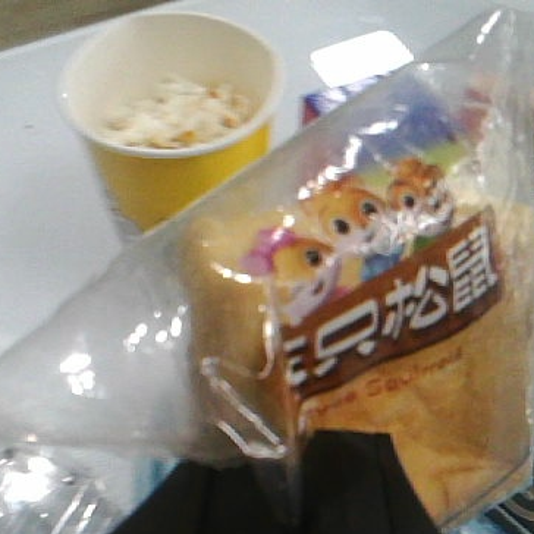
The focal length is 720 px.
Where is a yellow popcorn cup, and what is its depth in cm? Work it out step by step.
Pixel: (145, 47)
Edges: (91, 153), (260, 39)
Size in the image = √((260 - 91)² + (153 - 39)²) = 204 px
Physical size ≈ 11.8 cm
Distance = focal length × physical size / size in the image = 720 × 11.8 / 204 = 41.6 cm
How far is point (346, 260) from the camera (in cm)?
10.7
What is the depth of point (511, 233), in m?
0.13
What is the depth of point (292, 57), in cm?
68.5
